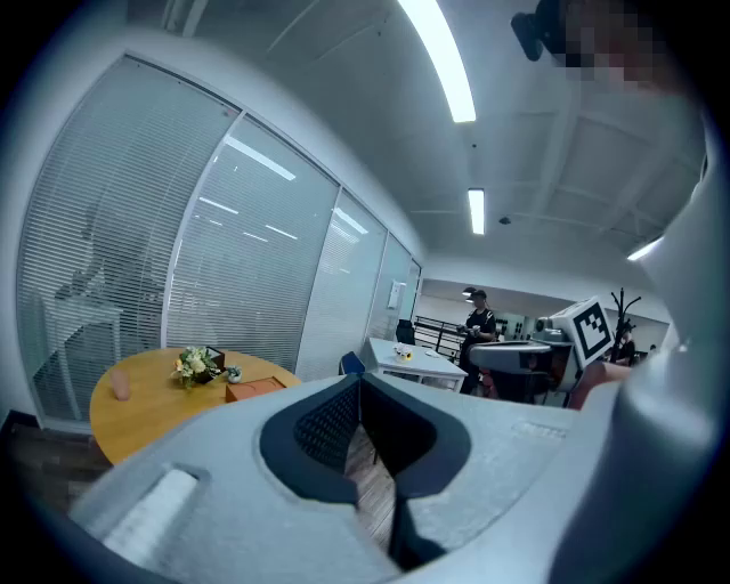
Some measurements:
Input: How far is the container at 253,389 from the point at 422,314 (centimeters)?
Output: I'd say 468.6 cm.
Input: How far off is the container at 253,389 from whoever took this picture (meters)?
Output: Its depth is about 0.606 m.
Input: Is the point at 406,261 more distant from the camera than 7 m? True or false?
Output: False.
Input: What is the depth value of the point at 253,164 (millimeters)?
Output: Somewhere near 956 mm.
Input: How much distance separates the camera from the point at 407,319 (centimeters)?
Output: Maybe 404.5 cm.
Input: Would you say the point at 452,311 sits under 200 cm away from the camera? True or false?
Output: False.
